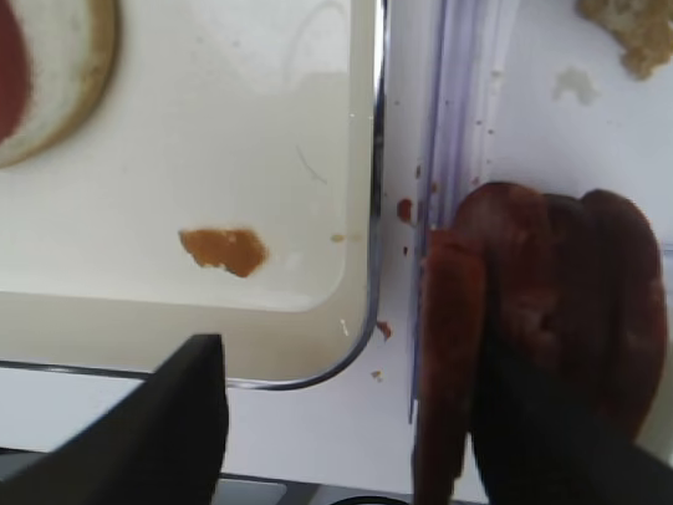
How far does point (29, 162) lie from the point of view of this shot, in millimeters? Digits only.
179

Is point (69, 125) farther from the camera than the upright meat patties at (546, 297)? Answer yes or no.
Yes.

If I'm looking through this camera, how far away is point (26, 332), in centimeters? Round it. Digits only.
19

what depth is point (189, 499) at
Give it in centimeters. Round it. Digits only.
7

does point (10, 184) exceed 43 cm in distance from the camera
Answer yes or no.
No.

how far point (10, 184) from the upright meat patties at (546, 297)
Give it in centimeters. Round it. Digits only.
16

